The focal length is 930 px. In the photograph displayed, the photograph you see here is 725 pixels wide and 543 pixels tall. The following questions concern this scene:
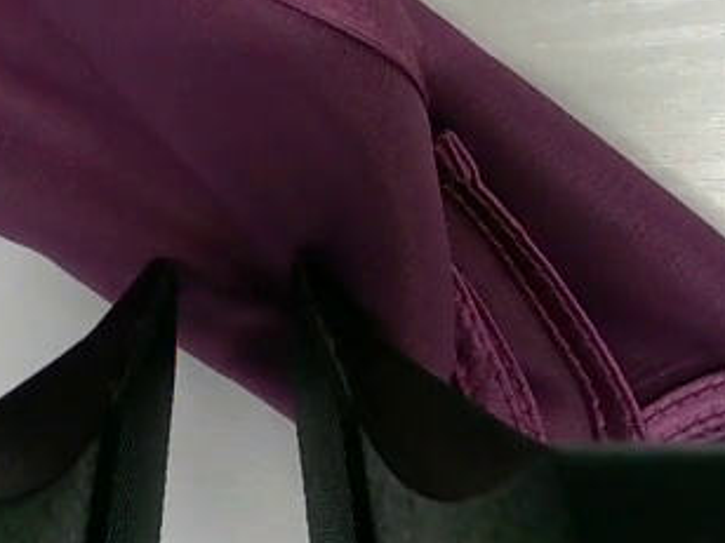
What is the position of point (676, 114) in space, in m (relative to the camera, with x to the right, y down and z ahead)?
(0.045, -0.023, 0.137)

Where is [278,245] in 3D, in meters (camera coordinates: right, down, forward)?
(-0.013, -0.004, 0.141)

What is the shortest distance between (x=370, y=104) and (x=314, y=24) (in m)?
0.013

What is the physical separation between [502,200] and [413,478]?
0.074 metres

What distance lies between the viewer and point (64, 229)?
14.9cm

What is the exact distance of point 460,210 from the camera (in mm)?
138

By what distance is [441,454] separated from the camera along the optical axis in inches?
3.12

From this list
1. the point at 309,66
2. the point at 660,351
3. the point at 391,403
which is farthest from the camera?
the point at 660,351

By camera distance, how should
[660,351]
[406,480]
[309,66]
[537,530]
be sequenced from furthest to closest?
[660,351] → [309,66] → [406,480] → [537,530]

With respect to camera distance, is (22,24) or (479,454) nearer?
(479,454)

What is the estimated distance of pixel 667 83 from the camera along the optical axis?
13.5 centimetres

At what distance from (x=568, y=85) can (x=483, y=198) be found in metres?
0.021

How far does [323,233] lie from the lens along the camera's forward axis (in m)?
0.134

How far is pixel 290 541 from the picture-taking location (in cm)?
18.1

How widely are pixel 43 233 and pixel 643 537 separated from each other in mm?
132

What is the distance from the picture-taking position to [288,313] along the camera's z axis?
0.487 feet

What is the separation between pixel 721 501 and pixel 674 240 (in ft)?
0.346

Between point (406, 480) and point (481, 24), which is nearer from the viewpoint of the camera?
point (406, 480)

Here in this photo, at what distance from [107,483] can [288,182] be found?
0.066m

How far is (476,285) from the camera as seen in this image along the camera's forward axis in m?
0.143

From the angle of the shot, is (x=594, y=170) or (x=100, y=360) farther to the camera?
(x=594, y=170)

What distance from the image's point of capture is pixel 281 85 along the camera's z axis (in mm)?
124

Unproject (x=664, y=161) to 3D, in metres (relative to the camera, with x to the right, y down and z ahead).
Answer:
(0.044, -0.017, 0.140)
